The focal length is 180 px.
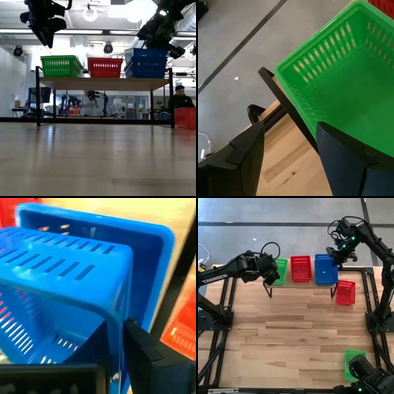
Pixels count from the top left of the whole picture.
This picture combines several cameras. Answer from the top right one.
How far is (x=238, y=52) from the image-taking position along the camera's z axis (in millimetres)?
1793

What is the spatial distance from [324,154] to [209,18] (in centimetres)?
263.7

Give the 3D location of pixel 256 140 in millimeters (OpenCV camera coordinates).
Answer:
(-18, 19, 76)

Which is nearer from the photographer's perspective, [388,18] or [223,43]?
[388,18]

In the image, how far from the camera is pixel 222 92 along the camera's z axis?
5.664 feet

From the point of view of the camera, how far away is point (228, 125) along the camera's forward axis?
5.175 ft

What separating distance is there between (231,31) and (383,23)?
6.801ft

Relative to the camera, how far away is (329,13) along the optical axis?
58.95 inches

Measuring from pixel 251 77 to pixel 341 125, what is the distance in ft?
4.95

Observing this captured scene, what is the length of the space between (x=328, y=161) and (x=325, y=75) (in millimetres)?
155

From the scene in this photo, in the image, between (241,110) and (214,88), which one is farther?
(214,88)

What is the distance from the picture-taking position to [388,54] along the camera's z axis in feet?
0.63

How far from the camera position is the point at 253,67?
1.65 m

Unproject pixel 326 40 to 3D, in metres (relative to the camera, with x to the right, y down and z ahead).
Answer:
(0.033, -0.064, 0.200)

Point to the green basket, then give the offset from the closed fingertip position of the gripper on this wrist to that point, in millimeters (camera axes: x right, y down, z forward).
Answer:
[374,93], offset (88, -25, 95)

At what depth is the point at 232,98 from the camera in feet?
5.41

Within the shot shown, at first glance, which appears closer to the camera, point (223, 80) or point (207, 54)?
point (223, 80)

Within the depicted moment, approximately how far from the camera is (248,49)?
1.75 m
